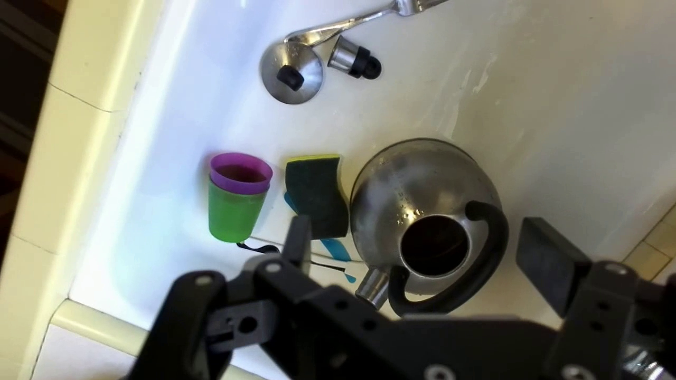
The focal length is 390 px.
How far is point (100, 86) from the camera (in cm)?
31.5
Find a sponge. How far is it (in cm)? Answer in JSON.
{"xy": [310, 180], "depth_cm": 51.1}
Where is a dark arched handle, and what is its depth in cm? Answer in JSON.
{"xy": [442, 302], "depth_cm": 32.7}
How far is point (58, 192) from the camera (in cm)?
34.8
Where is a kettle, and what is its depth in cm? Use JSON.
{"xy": [428, 220], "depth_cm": 43.2}
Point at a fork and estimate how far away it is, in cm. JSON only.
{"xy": [318, 35], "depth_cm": 46.8}
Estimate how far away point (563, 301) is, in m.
0.130
